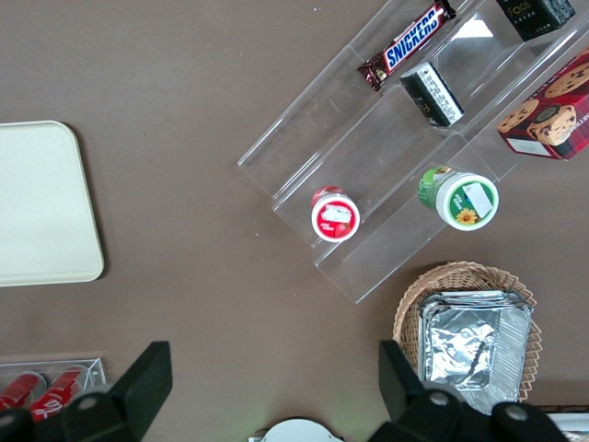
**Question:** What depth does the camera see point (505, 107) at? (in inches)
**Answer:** Approximately 15.6 in.

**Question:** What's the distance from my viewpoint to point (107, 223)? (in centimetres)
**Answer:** 58.7 cm or so.

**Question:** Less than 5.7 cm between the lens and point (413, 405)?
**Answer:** No.

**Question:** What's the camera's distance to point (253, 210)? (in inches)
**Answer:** 22.9 in from the camera.

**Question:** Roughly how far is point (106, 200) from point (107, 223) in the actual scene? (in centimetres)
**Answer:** I'd say 3.9 cm.

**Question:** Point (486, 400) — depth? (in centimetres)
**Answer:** Roughly 60.8 cm.

